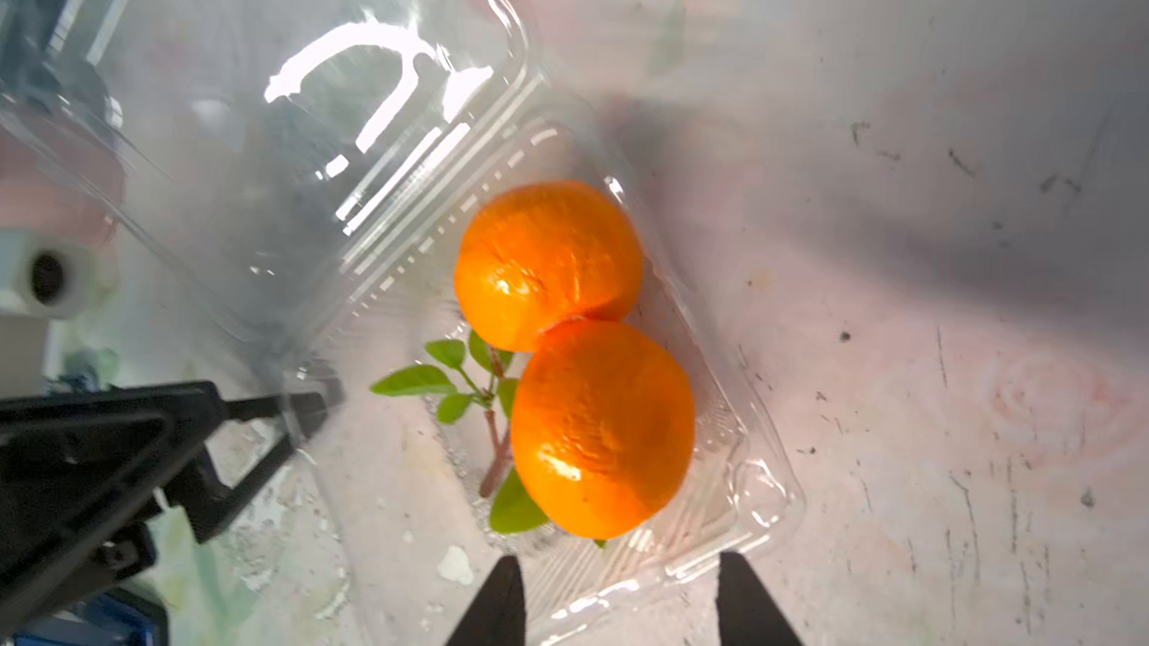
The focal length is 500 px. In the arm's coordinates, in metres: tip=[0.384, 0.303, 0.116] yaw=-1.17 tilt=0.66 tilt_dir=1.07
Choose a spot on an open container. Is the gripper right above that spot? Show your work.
Open container: at (757, 493)
Going straight down, the gripper lands at: (725, 445)
Gap right in the picture ≈ 0.011 m
Gap up in the picture ≈ -0.015 m
Picture right, in the arm's axes = (cos(yaw), sin(yaw)) = (cos(-1.17), sin(-1.17)) = (0.390, -0.921)
Picture up, in the arm's axes = (-sin(yaw), cos(yaw)) = (0.921, 0.390)
Move = gap right · picture right + gap up · picture up = 0.011 · (0.390, -0.921) + (-0.015) · (0.921, 0.390) = (-0.010, -0.016) m
Goal = tip + move = (0.384, 0.303) + (-0.010, -0.016) = (0.374, 0.287) m
Distance to move = √((-0.010)² + (-0.016)²) = 0.019 m
Lined up (within 0.02 m)? 0.019 < 0.02, so yes
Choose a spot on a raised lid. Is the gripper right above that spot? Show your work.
Raised lid: at (320, 61)
Going straight down, the gripper lands at: (725, 445)
Gap right in the picture ≈ -0.225 m
Gap up in the picture ≈ 0.177 m
Picture right, in the arm's axes = (cos(yaw), sin(yaw)) = (cos(-1.17), sin(-1.17)) = (0.390, -0.921)
Picture up, in the arm's axes = (-sin(yaw), cos(yaw)) = (0.921, 0.390)
Move = gap right · picture right + gap up · picture up = -0.225 · (0.390, -0.921) + 0.177 · (0.921, 0.390) = (0.075, 0.276) m
Goal = tip + move = (0.384, 0.303) + (0.075, 0.276) = (0.459, 0.579) m
Distance to move = √(0.075² + 0.276²) = 0.286 m
Lined up (within 0.02 m)? 0.286 ≥ 0.02, so no
